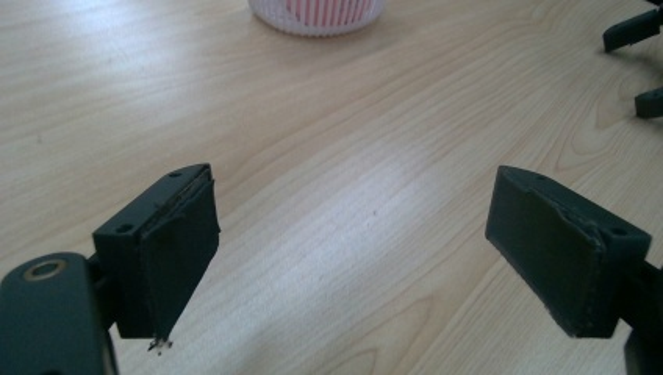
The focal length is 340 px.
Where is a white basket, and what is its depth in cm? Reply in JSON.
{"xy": [302, 17], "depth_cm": 26.9}
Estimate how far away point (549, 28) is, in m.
0.350
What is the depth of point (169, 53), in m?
0.256
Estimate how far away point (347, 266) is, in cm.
17.7
